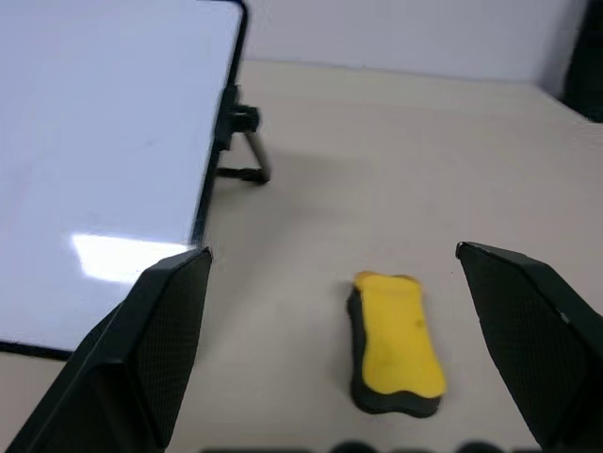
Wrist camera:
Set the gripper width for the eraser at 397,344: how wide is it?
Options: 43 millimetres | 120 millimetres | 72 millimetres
43 millimetres
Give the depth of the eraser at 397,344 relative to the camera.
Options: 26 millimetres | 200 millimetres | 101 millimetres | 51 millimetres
200 millimetres
